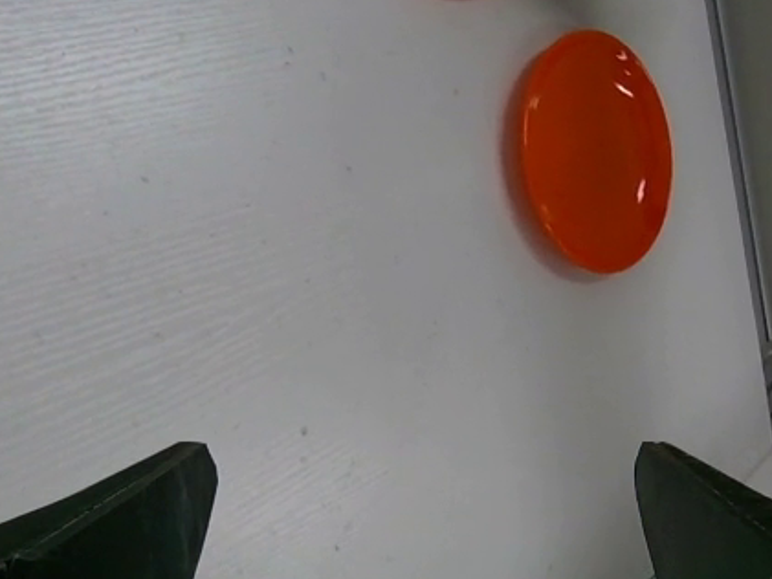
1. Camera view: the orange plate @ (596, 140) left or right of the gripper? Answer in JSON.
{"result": "right"}
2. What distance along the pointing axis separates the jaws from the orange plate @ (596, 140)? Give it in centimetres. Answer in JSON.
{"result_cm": 32.9}
